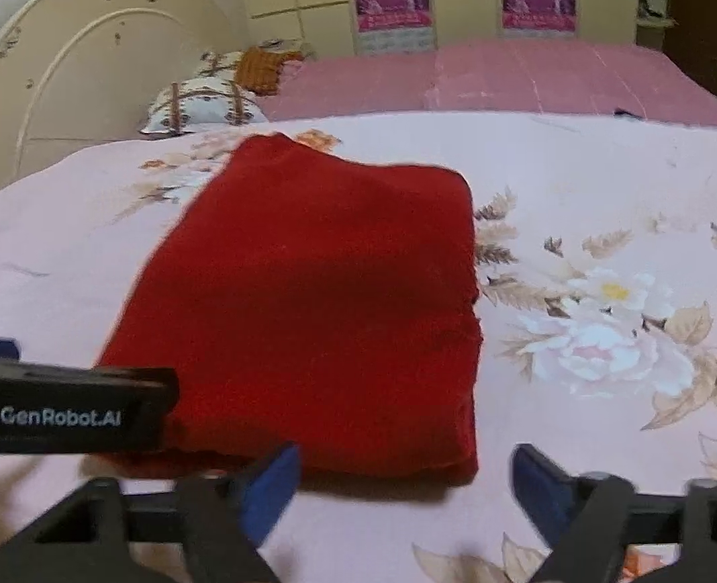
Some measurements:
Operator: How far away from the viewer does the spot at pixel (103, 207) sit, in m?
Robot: 0.493 m.
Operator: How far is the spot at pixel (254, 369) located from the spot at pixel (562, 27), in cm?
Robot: 259.7 cm.
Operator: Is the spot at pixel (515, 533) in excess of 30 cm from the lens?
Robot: No.
